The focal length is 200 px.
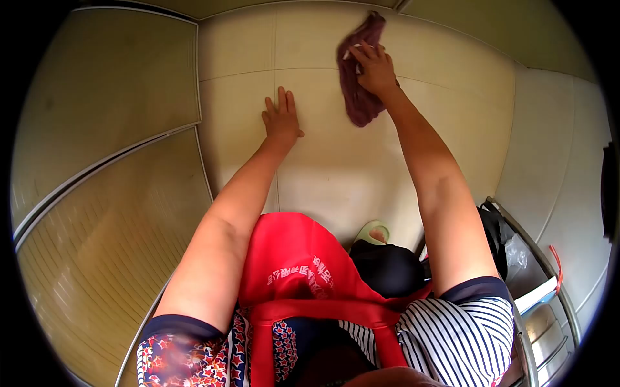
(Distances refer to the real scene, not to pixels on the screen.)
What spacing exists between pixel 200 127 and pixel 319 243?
514 millimetres

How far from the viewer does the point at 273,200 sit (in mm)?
622

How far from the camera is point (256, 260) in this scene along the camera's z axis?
0.364 meters

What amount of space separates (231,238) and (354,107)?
405 millimetres

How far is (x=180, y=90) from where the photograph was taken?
1.683 feet

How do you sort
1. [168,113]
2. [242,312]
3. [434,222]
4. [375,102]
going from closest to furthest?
[434,222]
[242,312]
[375,102]
[168,113]

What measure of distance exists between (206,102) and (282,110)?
0.982 ft

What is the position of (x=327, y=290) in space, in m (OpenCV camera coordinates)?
(0.026, 0.205, 0.380)

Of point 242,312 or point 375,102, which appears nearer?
point 242,312

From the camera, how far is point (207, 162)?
0.579 meters

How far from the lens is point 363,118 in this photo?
0.465 metres

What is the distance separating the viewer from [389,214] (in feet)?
1.918

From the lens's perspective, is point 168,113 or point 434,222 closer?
point 434,222

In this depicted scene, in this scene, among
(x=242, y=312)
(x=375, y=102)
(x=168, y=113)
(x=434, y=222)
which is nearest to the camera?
(x=434, y=222)

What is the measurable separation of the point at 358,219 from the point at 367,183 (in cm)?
11.8

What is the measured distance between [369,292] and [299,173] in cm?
40.2

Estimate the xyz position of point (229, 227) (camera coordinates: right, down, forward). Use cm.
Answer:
(-12.1, 4.9, 26.1)

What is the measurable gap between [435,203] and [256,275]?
345mm

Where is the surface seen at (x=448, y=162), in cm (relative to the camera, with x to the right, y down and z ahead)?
(19.9, -4.5, 24.4)

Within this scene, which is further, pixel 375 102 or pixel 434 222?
pixel 375 102

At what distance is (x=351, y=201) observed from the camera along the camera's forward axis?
1.909ft

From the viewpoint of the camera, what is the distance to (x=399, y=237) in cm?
60.9

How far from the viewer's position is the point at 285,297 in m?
0.394
